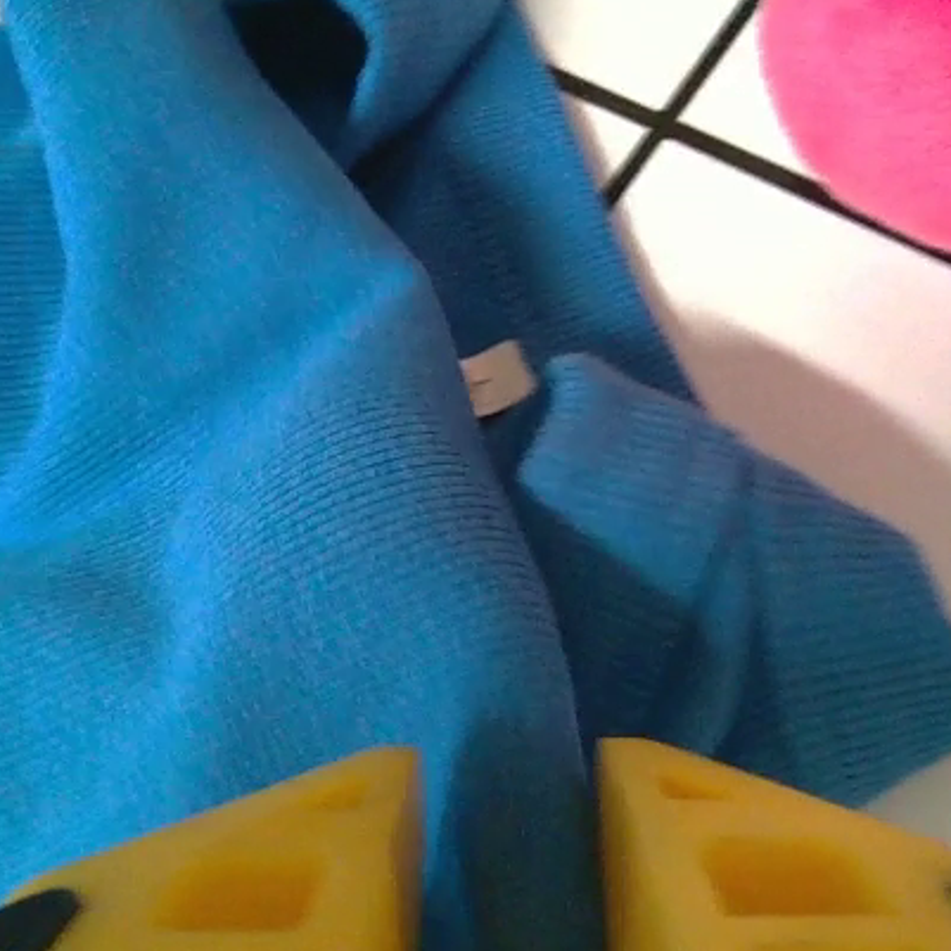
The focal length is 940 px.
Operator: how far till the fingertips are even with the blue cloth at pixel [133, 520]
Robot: ~46 millimeters.
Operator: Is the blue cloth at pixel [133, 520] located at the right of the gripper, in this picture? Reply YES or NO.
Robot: NO.
